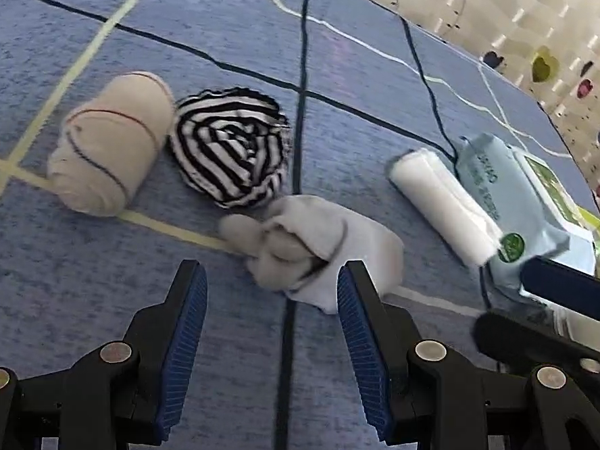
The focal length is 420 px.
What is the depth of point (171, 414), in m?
0.073
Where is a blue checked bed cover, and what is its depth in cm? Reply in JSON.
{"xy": [69, 322], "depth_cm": 15.7}
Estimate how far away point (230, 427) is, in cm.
15.5
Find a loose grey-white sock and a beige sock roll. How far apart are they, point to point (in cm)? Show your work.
Loose grey-white sock: pixel (315, 248), depth ~ 18.6 cm
Beige sock roll: pixel (113, 143), depth ~ 18.1 cm
Difference across the image ~ 10.4 cm
Depth difference = 18.6 - 18.1 = 0.5 cm
Straight-line distance = sqrt(difference across the image**2 + depth difference**2) = sqrt(10.4**2 + 0.5**2) = 10.4 cm
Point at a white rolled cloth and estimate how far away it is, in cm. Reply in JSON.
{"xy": [447, 207], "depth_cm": 29.0}
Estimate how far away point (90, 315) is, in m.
0.163
